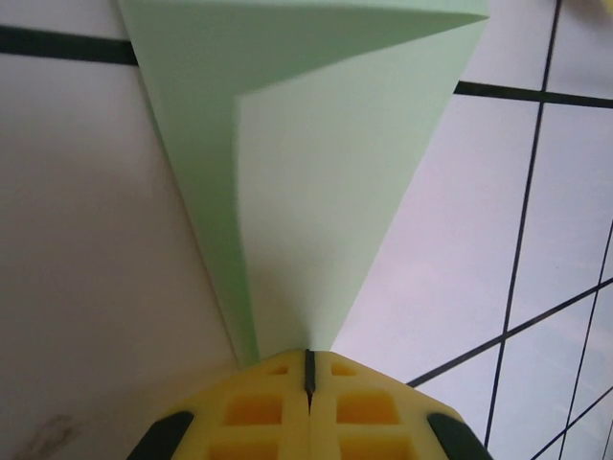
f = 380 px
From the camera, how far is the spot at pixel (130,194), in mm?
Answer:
70 mm
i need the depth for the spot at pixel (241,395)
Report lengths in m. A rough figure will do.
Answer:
0.07 m
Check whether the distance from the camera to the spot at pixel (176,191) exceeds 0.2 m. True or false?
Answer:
false
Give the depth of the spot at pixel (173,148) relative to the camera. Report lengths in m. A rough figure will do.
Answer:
0.07 m
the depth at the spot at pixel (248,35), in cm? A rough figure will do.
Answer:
7 cm
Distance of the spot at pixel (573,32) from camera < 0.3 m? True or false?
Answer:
true
